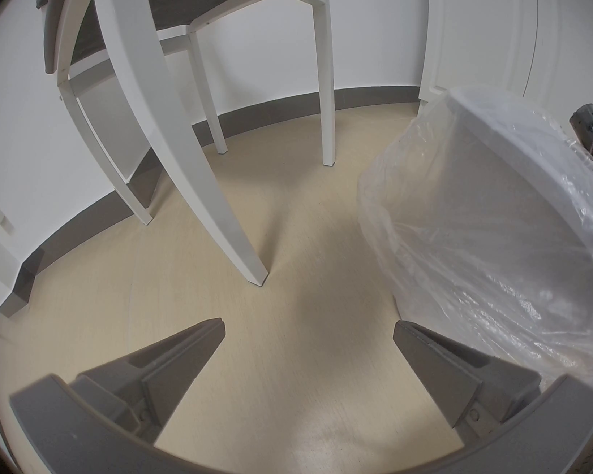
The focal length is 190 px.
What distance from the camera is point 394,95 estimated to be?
2.379 feet

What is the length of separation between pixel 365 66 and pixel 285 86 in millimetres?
374

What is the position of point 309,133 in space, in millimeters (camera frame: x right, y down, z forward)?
(42, -358, 588)

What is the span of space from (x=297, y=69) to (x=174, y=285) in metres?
0.785

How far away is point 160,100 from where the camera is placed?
84mm

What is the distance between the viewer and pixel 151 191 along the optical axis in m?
0.494

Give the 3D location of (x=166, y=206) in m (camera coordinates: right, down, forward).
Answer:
(-0.351, -0.079, 0.443)

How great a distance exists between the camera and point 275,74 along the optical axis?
0.541 metres

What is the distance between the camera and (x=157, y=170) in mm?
548

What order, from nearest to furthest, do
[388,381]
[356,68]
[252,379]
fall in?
[388,381] < [252,379] < [356,68]

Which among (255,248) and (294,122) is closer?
(255,248)

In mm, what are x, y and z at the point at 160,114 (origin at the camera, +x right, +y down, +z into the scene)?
(-87, -76, 89)

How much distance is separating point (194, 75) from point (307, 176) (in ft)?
1.436

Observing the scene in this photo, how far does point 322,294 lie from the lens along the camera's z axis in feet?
0.859

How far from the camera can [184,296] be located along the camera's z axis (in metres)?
0.284

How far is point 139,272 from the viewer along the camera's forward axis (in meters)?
0.324

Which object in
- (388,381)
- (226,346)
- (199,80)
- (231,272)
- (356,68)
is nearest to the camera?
(388,381)

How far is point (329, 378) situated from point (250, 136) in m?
0.733

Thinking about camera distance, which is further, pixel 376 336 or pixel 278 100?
pixel 278 100

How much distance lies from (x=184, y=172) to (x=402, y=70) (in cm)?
108.5

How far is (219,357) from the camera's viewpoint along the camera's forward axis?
223 millimetres

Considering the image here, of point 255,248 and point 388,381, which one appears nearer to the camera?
point 388,381

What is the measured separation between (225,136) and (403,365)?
2.744 ft
